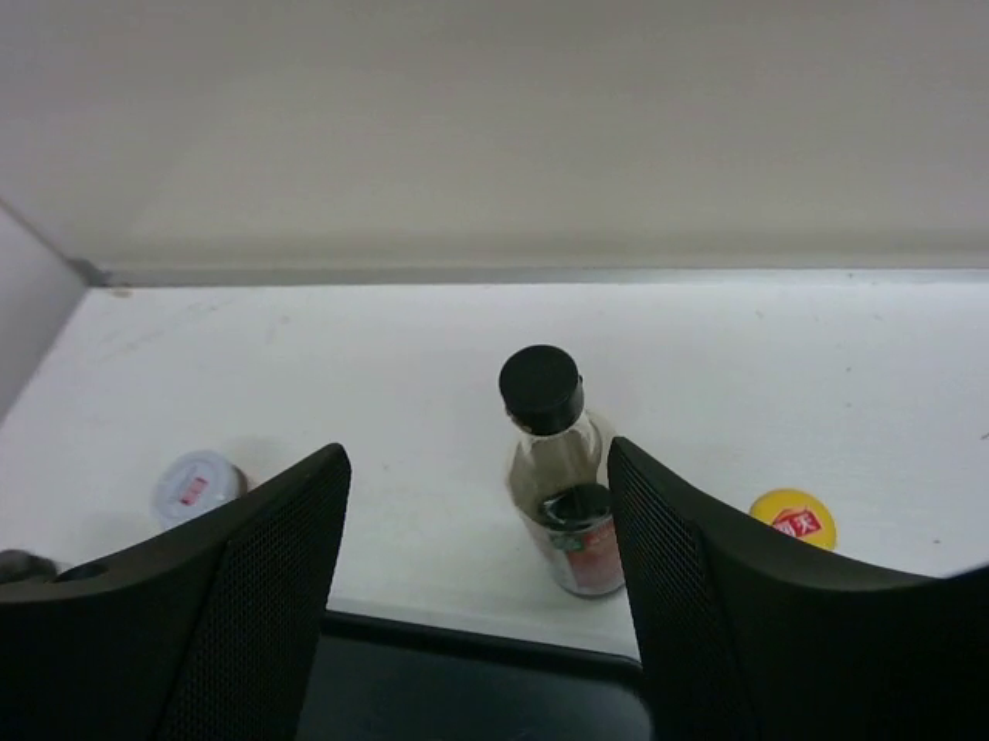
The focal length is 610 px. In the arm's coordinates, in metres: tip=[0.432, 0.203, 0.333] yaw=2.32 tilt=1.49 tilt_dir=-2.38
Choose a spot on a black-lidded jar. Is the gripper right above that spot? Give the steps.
Black-lidded jar: pixel (561, 497)
Where the gripper would land: (593, 665)
Error right in the picture ≈ 0.005 m (measured in the arm's xy plane; from this camera angle, the point appears left of the landing spot)
Error up in the picture ≈ 0.047 m
Picture right, in the arm's axes = (cos(yaw), sin(yaw)) = (cos(2.32), sin(2.32)) = (-0.681, 0.732)
Picture up, in the arm's axes = (-sin(yaw), cos(yaw)) = (-0.732, -0.681)
Move = error right × picture right + error up × picture up = 0.005 × (-0.681, 0.732) + 0.047 × (-0.732, -0.681) = (-0.038, -0.028) m
Goal = tip + move = (0.432, 0.203) + (-0.038, -0.028) = (0.394, 0.175) m
Distance to move = √((-0.038)² + (-0.028)²) = 0.047 m
Lined up (within 0.02 m)? 0.047 ≥ 0.02, so no
